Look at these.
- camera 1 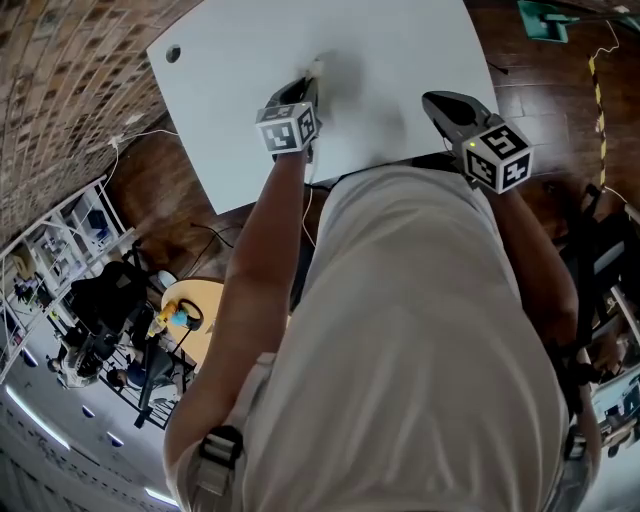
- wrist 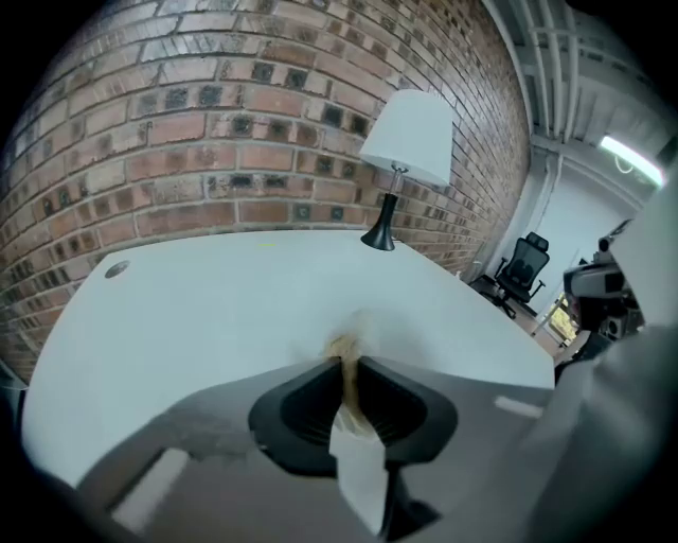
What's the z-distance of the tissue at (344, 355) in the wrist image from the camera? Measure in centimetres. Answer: 11.2 centimeters
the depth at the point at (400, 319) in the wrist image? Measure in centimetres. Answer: 20.5 centimeters
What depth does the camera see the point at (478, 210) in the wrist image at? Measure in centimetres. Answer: 90.4 centimeters
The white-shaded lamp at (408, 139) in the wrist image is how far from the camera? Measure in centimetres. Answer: 22.3 centimeters
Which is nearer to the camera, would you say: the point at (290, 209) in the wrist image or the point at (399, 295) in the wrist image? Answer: the point at (399, 295) in the wrist image
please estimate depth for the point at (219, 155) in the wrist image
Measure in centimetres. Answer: 21.9 centimeters
